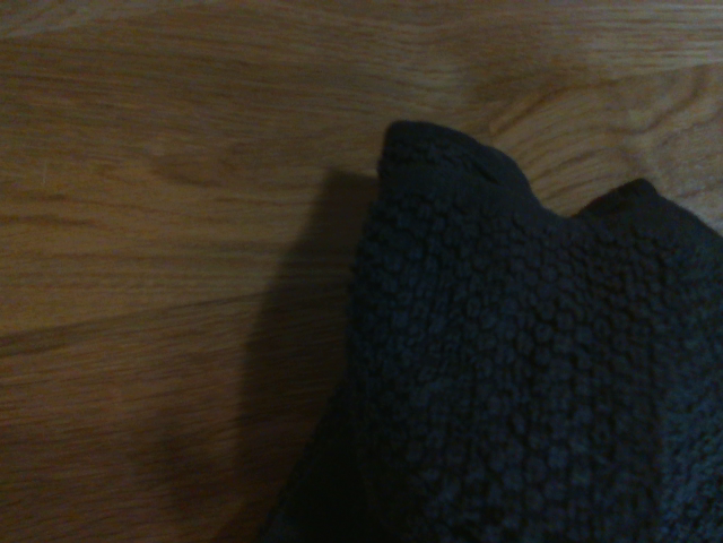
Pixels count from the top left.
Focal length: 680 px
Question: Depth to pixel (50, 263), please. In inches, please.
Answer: 8.6 inches

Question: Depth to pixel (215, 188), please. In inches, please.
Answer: 8.8 inches

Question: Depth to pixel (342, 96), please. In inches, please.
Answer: 9.0 inches

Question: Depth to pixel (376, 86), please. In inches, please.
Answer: 9.0 inches

